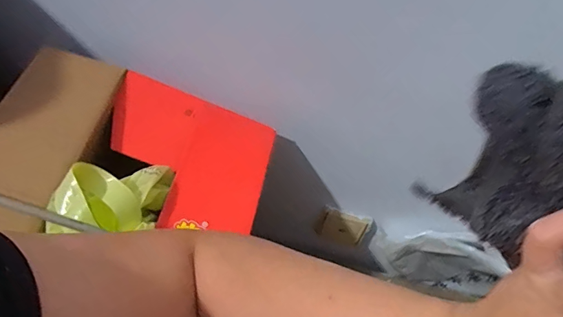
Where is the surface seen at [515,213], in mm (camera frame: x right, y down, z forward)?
(112, 26, 202)

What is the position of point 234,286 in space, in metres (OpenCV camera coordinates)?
(-0.032, 0.088, 0.289)

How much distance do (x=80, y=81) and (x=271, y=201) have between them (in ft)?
1.228

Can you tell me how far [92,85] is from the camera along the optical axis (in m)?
0.519

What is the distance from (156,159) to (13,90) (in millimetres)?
181

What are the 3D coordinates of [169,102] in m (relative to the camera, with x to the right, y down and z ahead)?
(-0.150, -0.075, 0.565)

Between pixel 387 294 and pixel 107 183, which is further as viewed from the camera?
pixel 107 183

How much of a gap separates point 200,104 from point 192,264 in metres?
0.316

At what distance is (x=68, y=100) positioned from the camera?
51.8cm

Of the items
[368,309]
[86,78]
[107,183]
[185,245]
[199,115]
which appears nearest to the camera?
[368,309]

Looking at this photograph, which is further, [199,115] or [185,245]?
[199,115]

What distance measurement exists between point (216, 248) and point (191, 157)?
27.2cm

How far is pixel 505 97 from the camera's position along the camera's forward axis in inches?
7.95

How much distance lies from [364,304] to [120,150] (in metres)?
0.390

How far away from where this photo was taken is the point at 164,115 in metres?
0.565

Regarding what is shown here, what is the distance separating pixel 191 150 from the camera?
22.28 inches

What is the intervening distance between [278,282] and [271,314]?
21 millimetres

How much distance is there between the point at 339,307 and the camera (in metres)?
0.262

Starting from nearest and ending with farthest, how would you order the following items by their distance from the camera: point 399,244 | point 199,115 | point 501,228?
point 501,228 < point 199,115 < point 399,244

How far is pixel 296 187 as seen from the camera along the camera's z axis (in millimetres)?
754

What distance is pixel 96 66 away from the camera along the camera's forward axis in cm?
51.3

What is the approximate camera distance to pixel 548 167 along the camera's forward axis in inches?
7.35

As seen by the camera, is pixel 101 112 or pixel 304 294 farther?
pixel 101 112
